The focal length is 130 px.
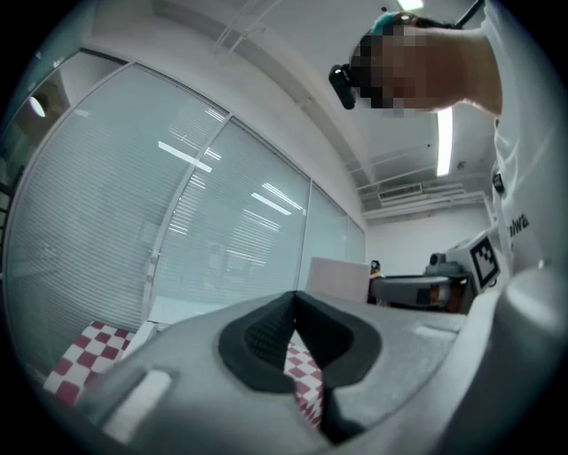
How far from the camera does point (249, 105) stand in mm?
1173

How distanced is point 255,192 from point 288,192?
0.439 meters

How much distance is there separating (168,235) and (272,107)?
6.152 ft

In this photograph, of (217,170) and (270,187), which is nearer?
(217,170)

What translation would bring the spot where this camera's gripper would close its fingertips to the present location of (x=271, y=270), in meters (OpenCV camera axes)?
(-0.139, 0.348, 1.075)

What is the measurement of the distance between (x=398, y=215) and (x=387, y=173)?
47.91 inches

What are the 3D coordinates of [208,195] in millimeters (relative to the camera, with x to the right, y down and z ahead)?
(-562, -224, 882)

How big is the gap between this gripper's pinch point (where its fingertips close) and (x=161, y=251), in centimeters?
92.2

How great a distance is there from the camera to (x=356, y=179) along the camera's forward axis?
317.4 centimetres

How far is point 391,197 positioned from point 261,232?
3.206 metres

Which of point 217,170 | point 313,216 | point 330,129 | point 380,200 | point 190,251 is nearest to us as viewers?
point 190,251

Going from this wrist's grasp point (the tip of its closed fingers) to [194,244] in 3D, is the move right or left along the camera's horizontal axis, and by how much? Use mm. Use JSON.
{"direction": "left", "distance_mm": 610}

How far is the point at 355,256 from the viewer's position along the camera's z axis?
8.734 ft

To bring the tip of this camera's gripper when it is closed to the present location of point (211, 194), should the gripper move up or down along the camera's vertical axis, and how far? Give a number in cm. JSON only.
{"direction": "up", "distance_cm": 29.4}

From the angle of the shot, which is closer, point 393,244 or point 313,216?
point 313,216

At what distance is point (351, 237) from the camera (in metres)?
2.578

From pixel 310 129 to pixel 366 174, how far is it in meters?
1.726

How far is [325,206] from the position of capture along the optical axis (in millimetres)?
1967

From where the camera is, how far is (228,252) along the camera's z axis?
94.5 centimetres

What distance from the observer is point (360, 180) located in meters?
3.194

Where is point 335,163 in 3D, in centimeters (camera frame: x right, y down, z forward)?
(102.2, -127.5, 247.9)

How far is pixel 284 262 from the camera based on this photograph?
1303 mm

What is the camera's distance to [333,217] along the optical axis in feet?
6.923

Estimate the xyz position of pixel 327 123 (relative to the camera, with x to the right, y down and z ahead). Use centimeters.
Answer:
(79.8, -193.6, 209.8)

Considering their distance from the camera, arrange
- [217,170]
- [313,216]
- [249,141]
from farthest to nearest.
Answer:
[313,216]
[249,141]
[217,170]

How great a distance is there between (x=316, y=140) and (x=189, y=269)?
250.0 centimetres

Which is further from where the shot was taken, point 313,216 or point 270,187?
point 313,216
